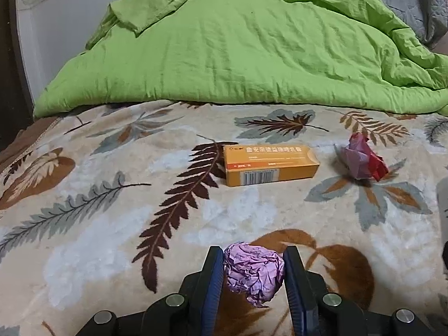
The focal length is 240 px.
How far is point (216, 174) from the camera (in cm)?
28.1
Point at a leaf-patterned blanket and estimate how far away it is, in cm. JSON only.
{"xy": [96, 228], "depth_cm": 20.3}
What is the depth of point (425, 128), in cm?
43.7
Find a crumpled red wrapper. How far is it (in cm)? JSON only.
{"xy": [363, 163], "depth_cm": 25.3}
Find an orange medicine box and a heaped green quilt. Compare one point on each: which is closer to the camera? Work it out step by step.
Orange medicine box: pixel (270, 165), depth ≈ 26.1 cm
Heaped green quilt: pixel (255, 45), depth ≈ 48.6 cm
Depths: 26.1 < 48.6
Closer: orange medicine box
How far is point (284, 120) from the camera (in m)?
0.412
